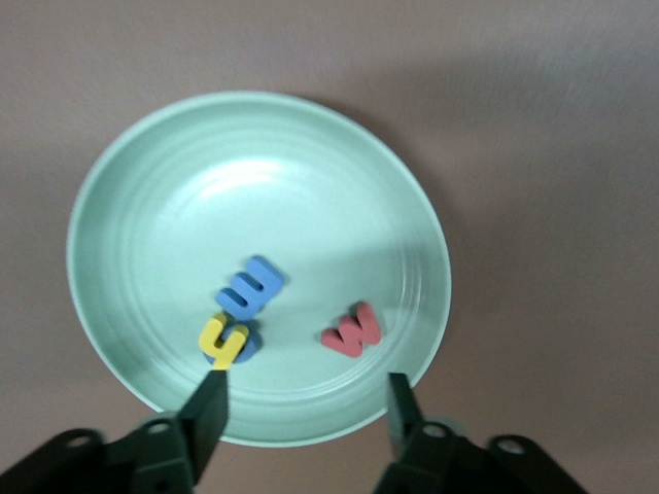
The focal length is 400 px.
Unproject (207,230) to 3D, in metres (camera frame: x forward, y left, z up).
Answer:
(0.220, 0.069, 0.012)

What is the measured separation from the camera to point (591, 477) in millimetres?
269

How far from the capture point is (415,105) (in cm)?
19.8

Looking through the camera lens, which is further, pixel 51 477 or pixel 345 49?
pixel 345 49

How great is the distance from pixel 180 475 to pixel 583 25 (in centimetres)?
23.6

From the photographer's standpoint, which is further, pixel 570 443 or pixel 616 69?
pixel 570 443

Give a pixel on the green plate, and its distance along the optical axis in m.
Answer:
(258,185), 0.210 m

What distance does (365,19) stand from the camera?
18.7cm

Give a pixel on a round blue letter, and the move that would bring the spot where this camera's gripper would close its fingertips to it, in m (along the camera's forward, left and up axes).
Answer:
(245, 349), offset (0.072, 0.041, 0.004)

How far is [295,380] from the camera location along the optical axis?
0.807 feet

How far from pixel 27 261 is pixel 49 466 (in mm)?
189

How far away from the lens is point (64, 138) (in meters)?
0.212

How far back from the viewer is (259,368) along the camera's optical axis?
246 millimetres

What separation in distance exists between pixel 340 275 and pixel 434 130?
91mm

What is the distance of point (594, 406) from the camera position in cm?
25.0

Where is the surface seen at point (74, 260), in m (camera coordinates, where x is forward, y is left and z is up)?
(0.206, 0.134, -0.005)

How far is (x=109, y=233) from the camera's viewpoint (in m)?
0.212

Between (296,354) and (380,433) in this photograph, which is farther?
(380,433)

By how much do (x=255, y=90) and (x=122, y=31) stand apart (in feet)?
0.231
